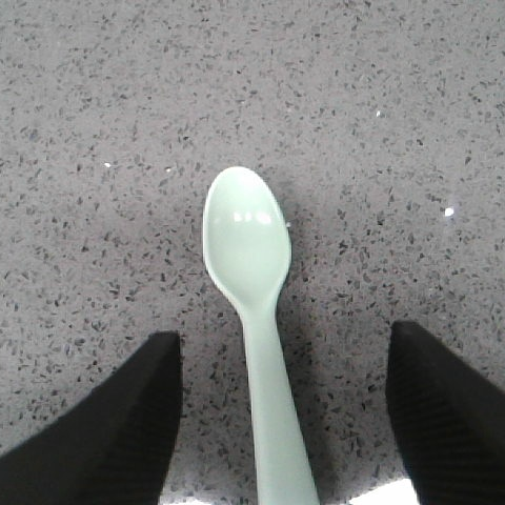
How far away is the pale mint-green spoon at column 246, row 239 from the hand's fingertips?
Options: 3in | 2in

3in

